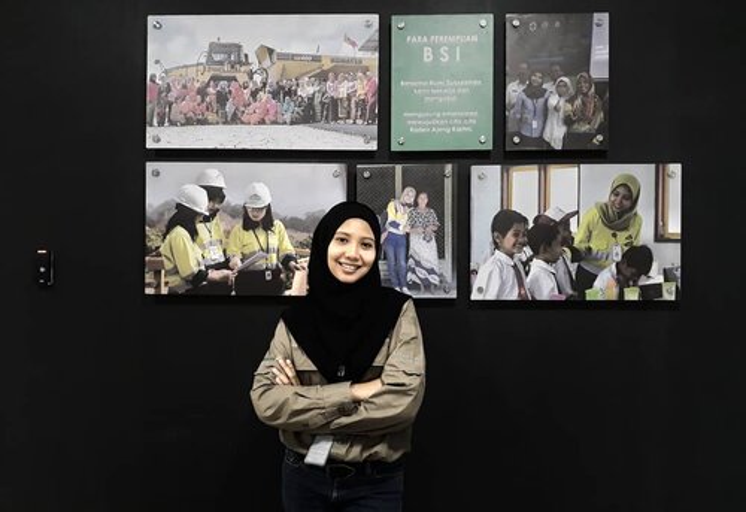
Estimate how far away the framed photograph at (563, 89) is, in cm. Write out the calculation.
Endpoints: (556, 13), (556, 150)
True size ~ 38.4 cm
Size in the image = 150 - 13 = 137 px
Focal length ~ 570 px
Distance = focal length * true size / size in the image = 570 * 38.4 / 137 = 159.8 cm
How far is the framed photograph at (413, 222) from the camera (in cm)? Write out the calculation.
Endpoints: (413, 164), (414, 297)
True size ~ 37.8 cm
Size in the image = sqrt((414 - 413)**2 + (297 - 164)**2) = 133 px
Distance = focal length * true size / size in the image = 570 * 37.8 / 133 = 162.0 cm
